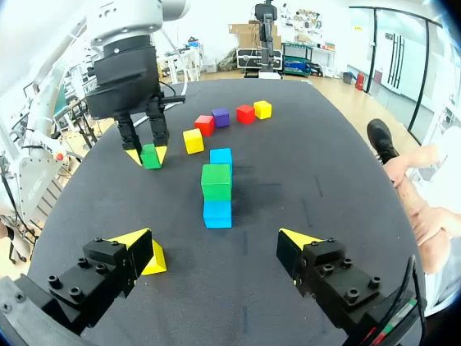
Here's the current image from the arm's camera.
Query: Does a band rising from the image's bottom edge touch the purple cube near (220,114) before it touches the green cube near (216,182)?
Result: no
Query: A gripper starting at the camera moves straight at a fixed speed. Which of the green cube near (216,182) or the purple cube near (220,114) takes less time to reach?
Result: the green cube
